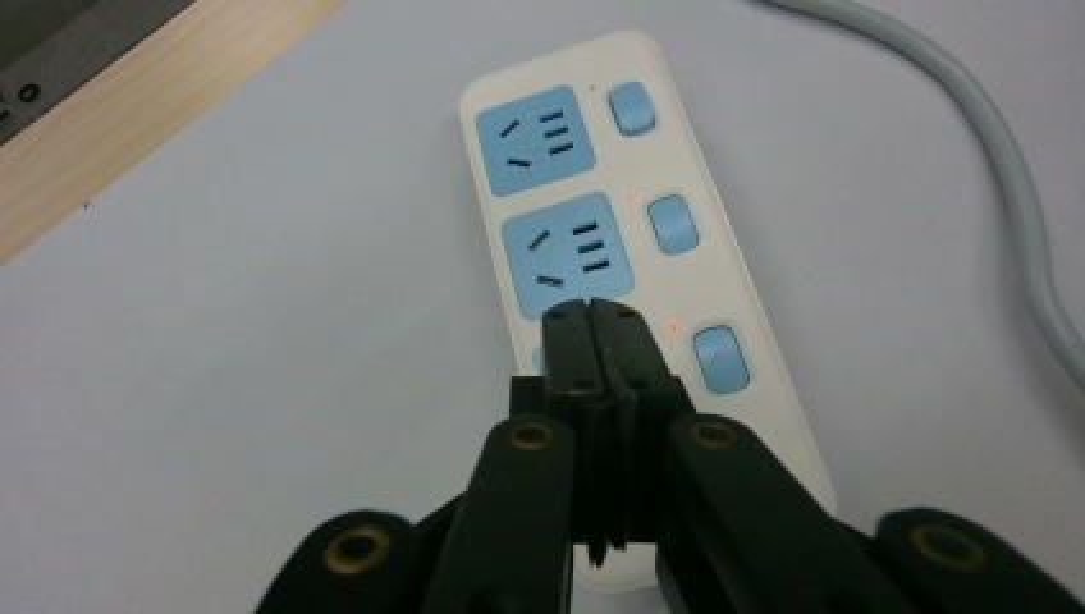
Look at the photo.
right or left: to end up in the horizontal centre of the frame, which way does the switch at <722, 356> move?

Left

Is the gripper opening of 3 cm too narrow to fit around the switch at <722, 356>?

No

